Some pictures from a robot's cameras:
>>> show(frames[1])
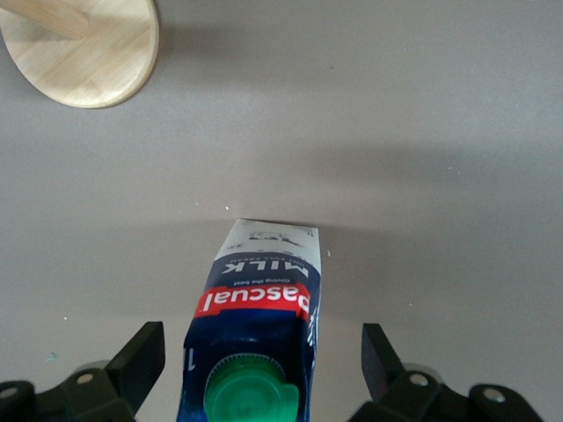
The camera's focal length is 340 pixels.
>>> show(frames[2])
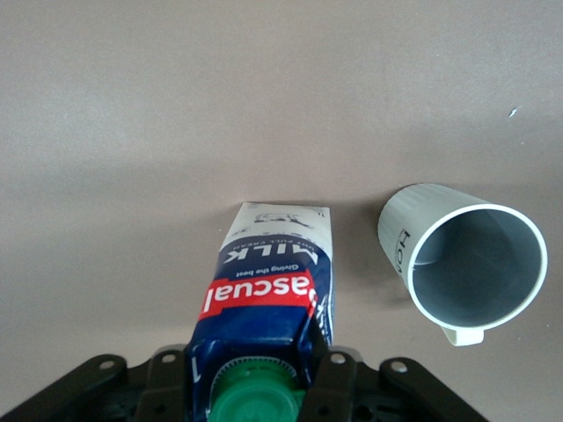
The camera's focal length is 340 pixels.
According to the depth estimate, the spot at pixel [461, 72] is 26.5 cm from the camera.
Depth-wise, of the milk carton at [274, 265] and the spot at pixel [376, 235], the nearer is the milk carton at [274, 265].
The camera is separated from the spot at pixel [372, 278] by 31.1 cm.
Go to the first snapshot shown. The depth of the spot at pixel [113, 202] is 31.6 cm.
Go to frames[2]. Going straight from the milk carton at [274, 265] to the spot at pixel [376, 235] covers 16.6 cm.
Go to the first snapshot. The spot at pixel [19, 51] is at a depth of 27.7 cm.
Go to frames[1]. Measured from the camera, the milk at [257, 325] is 13.7 cm away.
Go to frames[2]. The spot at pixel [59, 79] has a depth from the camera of 27.9 cm.
